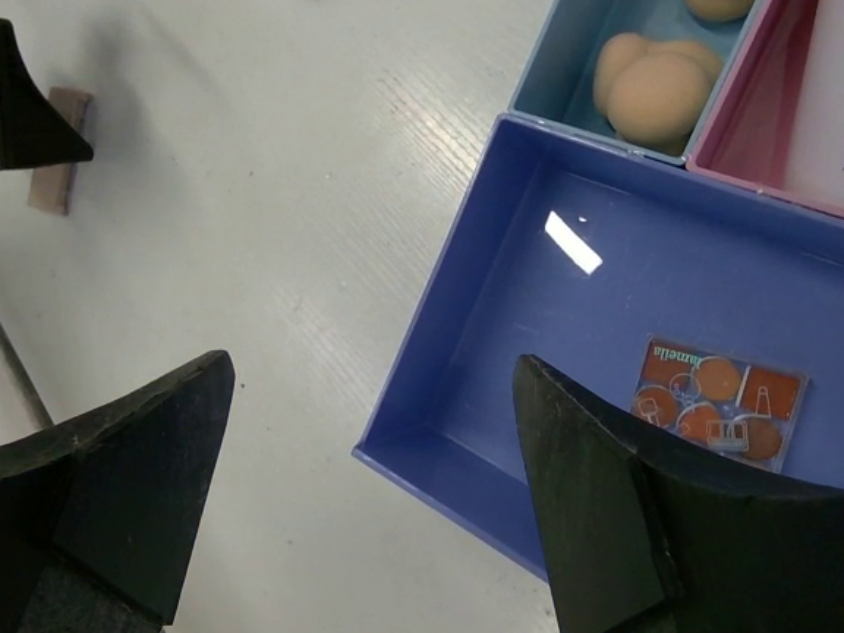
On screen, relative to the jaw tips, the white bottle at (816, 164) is higher.
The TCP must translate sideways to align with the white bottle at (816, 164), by 164 mm right.
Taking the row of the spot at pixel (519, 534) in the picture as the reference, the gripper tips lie above it.
